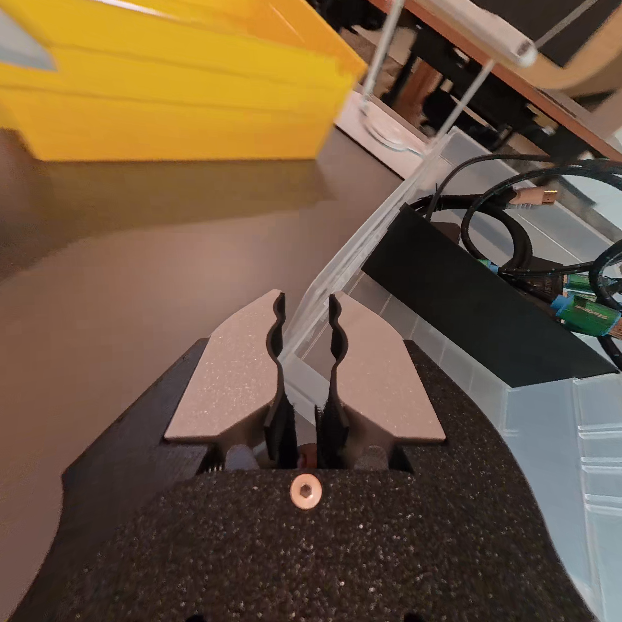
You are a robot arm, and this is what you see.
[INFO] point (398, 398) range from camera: 2.9 inches
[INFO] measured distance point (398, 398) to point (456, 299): 7.2 inches
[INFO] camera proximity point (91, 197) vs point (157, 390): point (157, 390)
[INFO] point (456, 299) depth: 8.7 inches
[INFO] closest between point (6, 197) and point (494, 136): point (6, 197)
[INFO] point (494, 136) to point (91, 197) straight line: 74.5 inches
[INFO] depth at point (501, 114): 50.1 inches
